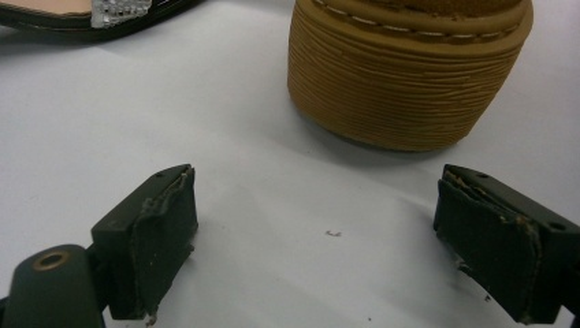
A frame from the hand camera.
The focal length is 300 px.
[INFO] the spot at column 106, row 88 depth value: 14.9 centimeters
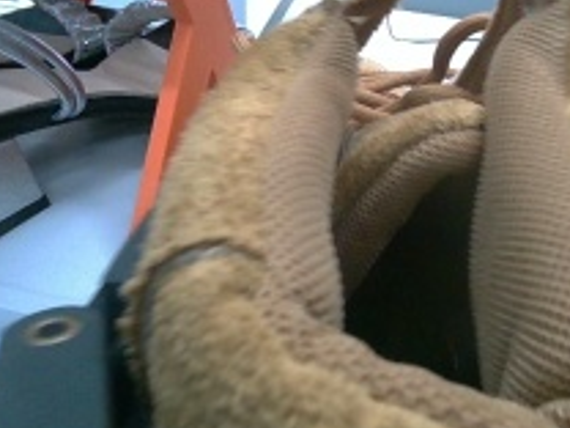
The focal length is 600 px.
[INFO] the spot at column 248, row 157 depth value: 7.3 centimeters
